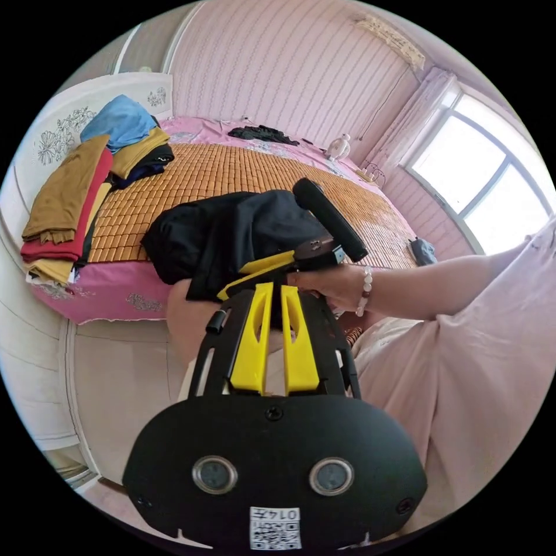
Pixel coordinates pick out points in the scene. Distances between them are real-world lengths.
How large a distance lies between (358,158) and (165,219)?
139.00 inches

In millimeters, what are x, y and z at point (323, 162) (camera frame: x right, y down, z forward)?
(476, -1233, 1481)

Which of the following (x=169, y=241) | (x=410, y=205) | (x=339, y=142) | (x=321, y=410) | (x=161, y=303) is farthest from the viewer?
(x=410, y=205)

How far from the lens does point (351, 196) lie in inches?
46.68

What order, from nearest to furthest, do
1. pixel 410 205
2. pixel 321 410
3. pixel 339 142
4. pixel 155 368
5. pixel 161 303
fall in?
pixel 321 410 → pixel 161 303 → pixel 155 368 → pixel 339 142 → pixel 410 205

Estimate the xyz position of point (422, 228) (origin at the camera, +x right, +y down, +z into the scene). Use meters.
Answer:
(2.168, -0.760, 1.845)

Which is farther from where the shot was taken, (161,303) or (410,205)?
(410,205)

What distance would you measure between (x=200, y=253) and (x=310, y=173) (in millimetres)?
1139

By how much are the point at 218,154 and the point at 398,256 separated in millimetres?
1388

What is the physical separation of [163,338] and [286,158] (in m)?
1.614

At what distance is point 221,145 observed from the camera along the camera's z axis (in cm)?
98.7

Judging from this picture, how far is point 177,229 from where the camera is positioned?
15.53 inches

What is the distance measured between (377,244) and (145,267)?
1133 mm

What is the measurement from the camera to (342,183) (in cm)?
128.5

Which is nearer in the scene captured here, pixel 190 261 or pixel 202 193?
pixel 190 261

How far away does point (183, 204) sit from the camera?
1.485 feet

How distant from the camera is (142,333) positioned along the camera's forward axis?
0.804 meters

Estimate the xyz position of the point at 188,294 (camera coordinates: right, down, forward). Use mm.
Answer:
(-202, 37, 339)

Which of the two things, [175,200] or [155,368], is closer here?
[175,200]

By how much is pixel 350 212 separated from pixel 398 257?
17.57 inches

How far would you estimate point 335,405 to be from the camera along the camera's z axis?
0.151 ft

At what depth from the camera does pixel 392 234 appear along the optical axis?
109.6 centimetres

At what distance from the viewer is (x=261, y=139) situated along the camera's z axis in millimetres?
1344
